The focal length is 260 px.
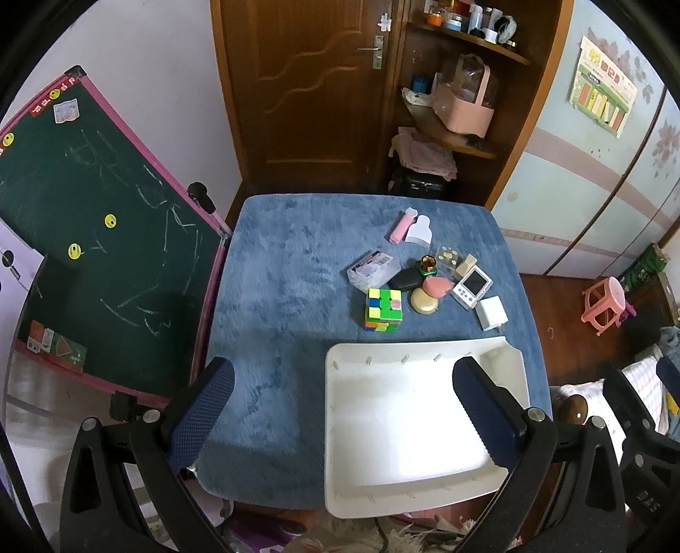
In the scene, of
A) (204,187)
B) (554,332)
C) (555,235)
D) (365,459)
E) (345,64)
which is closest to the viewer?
(365,459)

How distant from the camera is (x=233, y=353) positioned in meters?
0.402

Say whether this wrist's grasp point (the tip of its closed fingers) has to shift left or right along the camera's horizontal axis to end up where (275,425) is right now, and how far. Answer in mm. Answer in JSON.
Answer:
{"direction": "left", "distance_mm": 99}

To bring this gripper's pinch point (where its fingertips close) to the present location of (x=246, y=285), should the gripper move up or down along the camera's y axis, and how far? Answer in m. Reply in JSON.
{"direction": "up", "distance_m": 0.034}

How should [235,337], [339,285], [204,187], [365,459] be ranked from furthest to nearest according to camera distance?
1. [204,187]
2. [339,285]
3. [235,337]
4. [365,459]

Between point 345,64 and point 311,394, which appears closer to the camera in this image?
point 311,394

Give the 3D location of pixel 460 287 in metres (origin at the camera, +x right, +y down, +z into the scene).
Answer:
(0.228, 0.004, 0.462)

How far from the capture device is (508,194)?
828 mm

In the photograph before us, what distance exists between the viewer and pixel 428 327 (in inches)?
17.34

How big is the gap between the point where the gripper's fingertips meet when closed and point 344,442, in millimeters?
287

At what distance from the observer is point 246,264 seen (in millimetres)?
491

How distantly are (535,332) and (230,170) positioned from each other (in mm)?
1542

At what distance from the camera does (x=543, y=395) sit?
365mm

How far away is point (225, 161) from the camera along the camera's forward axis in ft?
3.955

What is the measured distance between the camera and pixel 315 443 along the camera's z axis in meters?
0.337

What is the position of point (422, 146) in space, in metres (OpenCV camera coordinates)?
(0.378, -0.643, 1.053)

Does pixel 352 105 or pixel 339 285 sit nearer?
pixel 339 285

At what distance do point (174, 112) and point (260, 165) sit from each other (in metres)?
0.772

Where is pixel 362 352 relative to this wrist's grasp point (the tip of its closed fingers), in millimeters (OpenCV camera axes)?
(31, 59, 228)

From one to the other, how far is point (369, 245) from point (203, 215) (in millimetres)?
443

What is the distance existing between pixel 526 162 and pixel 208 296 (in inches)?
43.56

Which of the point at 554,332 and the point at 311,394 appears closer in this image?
the point at 311,394

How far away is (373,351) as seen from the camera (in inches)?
13.97

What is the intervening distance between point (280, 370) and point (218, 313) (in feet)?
0.519

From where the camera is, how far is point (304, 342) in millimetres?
420

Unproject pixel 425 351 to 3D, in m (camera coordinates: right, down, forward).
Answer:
(0.125, 0.097, 0.364)

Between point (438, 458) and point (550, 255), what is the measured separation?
139.0 cm
